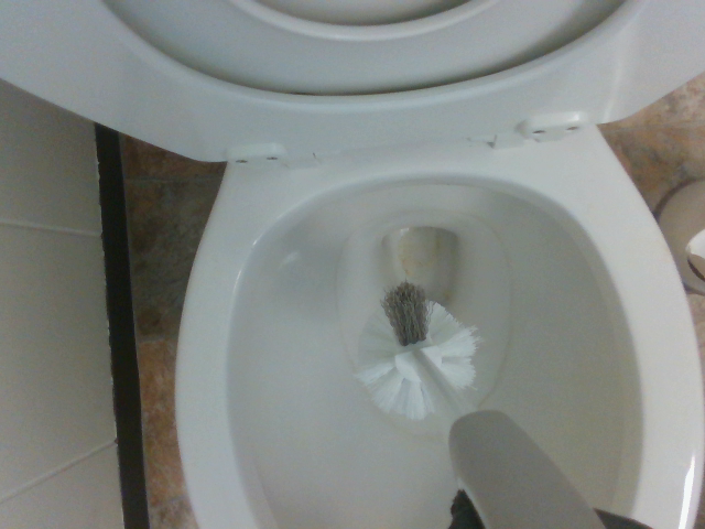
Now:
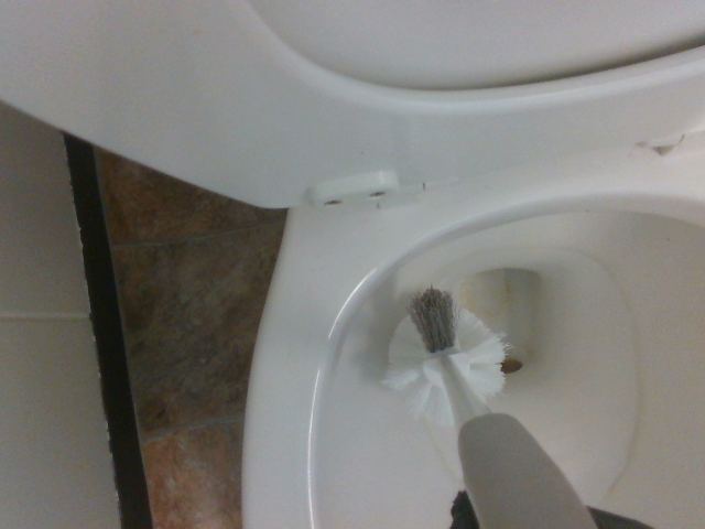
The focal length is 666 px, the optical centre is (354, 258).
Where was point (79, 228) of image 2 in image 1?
[100, 163]
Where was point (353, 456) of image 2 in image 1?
[269, 349]
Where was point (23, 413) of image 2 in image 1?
[41, 303]
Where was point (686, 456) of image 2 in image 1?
[531, 381]
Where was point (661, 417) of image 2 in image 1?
[520, 351]
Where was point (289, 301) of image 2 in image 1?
[219, 229]
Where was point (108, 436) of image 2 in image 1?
[108, 333]
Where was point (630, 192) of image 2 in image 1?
[473, 173]
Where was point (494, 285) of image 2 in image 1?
[426, 241]
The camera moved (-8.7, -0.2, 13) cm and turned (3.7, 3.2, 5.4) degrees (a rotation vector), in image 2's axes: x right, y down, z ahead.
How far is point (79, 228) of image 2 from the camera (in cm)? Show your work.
Match in image 1: (100, 163)
Lens distortion: small
Corrected for the turn = (100, 163) rotated by (-3.7, -3.2, -5.4) degrees = (52, 231)
Disparity in x = 52 - 79 = -27 px
Pixels from centre = 52 - 354 = -302 px
Depth = (focal length × move right - pixels from centre × move ahead) / disparity = (666 × (-8.7) - (-302) × 13) / (-27) = (-5794.2 - (-3926)) / (-27) = -1868.2 / (-27) = 69.2 cm
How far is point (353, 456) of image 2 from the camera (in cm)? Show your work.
Match in image 1: (269, 349)
Lens distortion: small
Corrected for the turn = (269, 349) rotated by (-3.7, -3.2, -5.4) degrees = (241, 404)
Disparity in x = 241 - 353 = -112 px
Pixels from centre = 241 - 354 = -113 px
Depth = (focal length × move right - pixels from centre × move ahead) / disparity = (666 × (-8.7) - (-113) × 13) / (-112) = (-5794.2 - (-1469)) / (-112) = -4325.2 / (-112) = 38.6 cm
